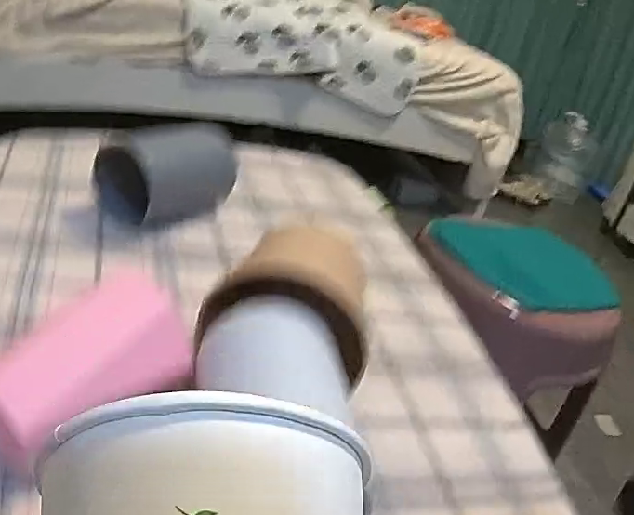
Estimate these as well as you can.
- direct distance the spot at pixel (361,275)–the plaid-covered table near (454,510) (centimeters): 14.0
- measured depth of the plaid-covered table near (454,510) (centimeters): 27.7
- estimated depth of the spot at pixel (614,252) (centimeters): 257.4
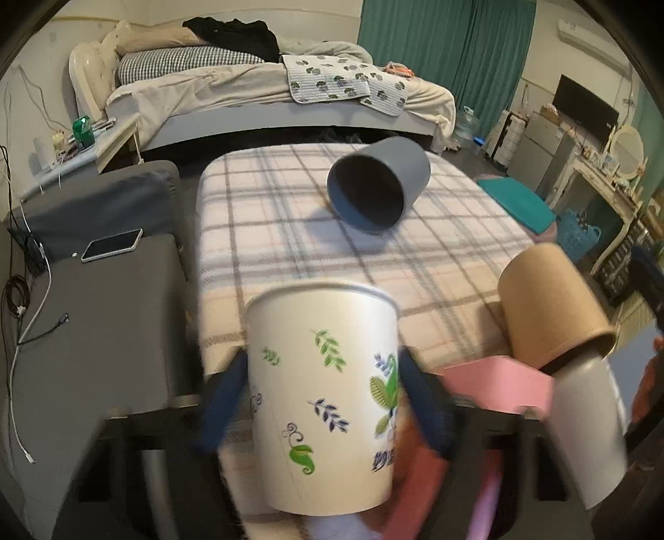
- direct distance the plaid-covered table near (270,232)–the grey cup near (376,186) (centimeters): 10.1
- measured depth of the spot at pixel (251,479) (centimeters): 9.6
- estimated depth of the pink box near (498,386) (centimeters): 8.3
